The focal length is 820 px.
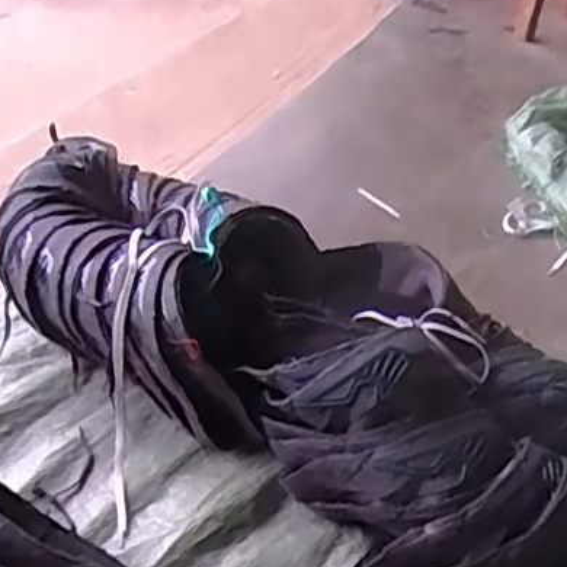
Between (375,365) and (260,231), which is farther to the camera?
(260,231)

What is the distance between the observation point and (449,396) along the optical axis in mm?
792

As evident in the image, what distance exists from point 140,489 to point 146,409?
12.3 centimetres

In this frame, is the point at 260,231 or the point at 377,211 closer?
the point at 260,231

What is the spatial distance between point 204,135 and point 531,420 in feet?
3.156

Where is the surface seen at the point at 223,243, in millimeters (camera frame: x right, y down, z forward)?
(-74, -49, 1002)

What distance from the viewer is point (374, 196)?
144.0 cm

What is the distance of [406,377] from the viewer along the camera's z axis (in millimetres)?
781

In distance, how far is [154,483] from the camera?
3.033ft

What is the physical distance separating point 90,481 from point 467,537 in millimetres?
416

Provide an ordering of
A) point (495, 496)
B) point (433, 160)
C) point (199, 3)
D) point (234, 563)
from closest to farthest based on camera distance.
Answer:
1. point (495, 496)
2. point (234, 563)
3. point (433, 160)
4. point (199, 3)

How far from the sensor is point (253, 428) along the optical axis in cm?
94.4

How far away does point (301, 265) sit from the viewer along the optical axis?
1.019 metres

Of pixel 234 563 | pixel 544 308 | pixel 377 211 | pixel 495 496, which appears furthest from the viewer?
pixel 377 211

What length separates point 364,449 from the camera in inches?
31.04

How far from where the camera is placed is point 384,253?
1.017 metres

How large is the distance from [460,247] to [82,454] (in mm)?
737

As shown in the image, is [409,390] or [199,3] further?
[199,3]

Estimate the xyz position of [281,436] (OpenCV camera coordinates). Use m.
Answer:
(-0.002, 0.163, 0.878)

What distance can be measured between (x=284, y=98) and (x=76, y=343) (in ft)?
3.428

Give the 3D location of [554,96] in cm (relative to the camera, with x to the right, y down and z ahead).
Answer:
(55.9, -38.6, 167.2)

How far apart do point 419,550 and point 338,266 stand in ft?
1.229

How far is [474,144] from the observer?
164.0 cm
